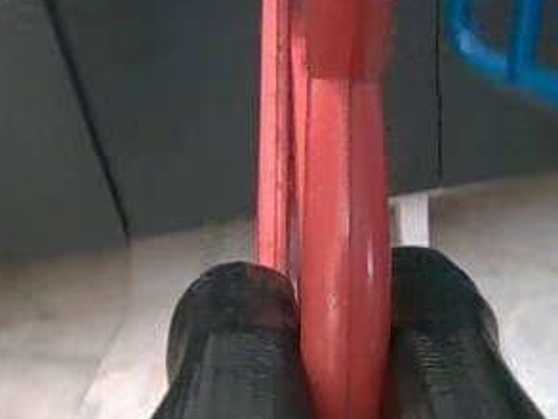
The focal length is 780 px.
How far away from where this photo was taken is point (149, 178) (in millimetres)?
893

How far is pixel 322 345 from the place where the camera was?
0.235ft

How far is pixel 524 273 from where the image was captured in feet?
3.66

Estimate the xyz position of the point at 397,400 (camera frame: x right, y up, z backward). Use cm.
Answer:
(1.0, -1.7, -6.8)

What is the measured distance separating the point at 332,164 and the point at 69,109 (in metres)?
0.81

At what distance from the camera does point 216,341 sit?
72mm

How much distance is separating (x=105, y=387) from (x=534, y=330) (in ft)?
1.92

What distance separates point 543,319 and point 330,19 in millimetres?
1045

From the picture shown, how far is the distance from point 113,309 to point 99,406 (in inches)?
7.34

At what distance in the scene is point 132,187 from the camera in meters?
0.90

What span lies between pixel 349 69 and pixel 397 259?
25 mm

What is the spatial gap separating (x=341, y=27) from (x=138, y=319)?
3.666 ft

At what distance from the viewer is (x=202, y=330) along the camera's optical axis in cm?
7.5

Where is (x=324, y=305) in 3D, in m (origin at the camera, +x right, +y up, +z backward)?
(0.004, -0.009, -0.072)

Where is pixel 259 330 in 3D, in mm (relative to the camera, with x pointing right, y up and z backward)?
(-2, -11, -73)

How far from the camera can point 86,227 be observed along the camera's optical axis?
92.9cm

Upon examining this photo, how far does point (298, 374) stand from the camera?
0.229ft

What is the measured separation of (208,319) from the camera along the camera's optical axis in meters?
0.08
